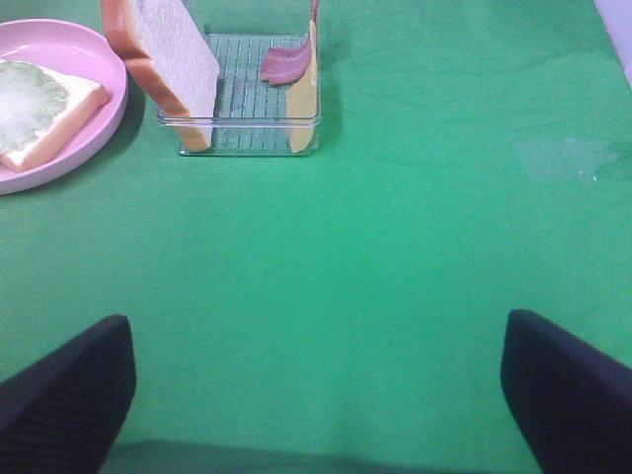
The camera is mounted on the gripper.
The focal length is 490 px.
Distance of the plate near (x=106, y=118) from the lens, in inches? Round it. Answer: The plate near (x=106, y=118) sits about 17 inches away.
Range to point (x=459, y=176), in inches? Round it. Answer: It's 16 inches away.
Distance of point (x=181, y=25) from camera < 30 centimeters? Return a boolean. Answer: False
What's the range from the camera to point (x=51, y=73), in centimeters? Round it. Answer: The camera is 45 centimeters from point (x=51, y=73).
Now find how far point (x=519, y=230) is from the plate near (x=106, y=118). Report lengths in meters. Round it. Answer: Approximately 0.36 meters.
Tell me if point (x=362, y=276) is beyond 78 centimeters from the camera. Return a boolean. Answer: False
